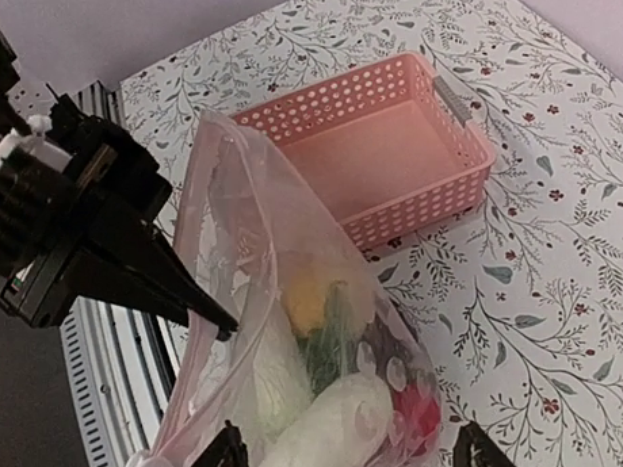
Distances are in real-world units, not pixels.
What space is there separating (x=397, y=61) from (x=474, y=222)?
0.226m

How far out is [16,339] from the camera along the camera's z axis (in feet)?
1.828

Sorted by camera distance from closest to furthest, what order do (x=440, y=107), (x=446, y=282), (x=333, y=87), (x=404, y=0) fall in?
(x=446, y=282) → (x=440, y=107) → (x=333, y=87) → (x=404, y=0)

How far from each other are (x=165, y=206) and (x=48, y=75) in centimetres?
44.6

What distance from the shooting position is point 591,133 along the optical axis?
0.513 m

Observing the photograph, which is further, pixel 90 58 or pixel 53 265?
pixel 90 58

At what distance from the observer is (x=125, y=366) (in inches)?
19.81

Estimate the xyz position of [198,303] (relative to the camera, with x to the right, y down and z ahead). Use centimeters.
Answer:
(-5.0, 3.1, 19.7)

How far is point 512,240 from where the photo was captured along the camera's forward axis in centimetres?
47.1

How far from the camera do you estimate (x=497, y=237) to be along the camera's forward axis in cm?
47.8

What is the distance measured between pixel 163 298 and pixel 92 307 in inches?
16.86

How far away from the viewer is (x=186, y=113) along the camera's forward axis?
0.702 metres

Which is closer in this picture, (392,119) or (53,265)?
(53,265)

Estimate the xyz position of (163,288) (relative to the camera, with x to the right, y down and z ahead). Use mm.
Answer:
(-64, 24, 192)

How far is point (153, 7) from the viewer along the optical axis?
76.7 cm

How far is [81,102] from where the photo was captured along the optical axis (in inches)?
31.80

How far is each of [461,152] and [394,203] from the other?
135mm
